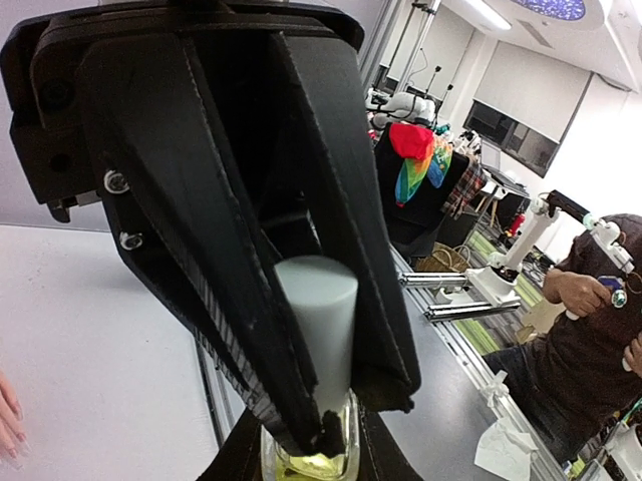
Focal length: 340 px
Are the camera and point (132, 372) separated by more than 0.3 m? Return a boolean. Answer: True
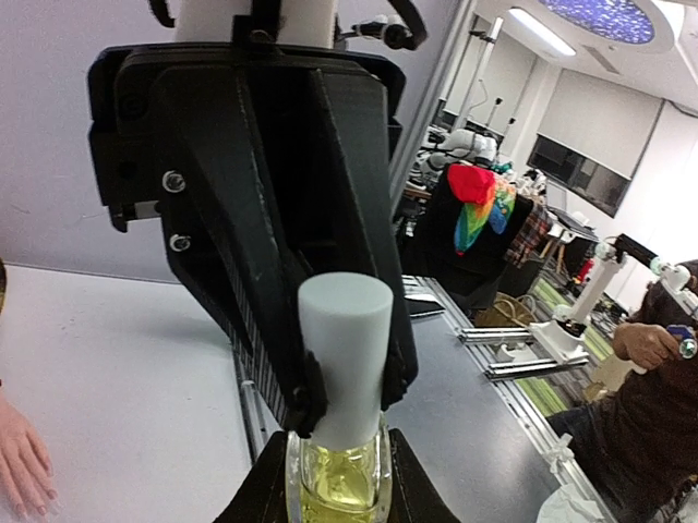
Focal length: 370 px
Are the camera and point (524, 303) separated by more than 6 m? Return a boolean. Answer: False
